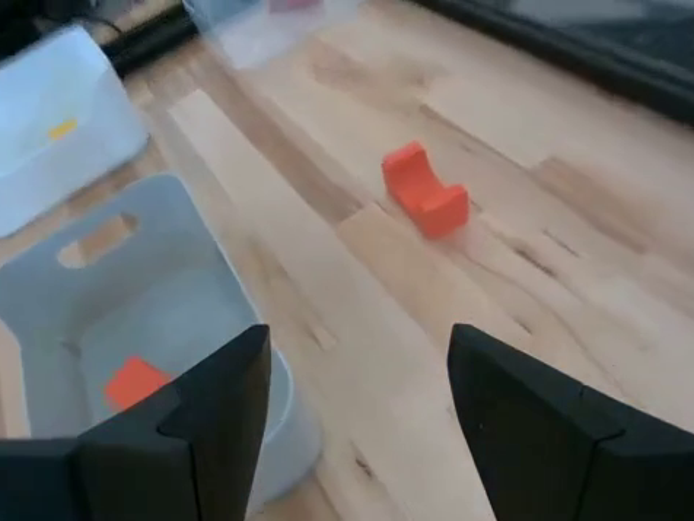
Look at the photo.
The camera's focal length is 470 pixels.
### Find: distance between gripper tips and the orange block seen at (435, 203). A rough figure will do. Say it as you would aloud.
Two hundred four millimetres.

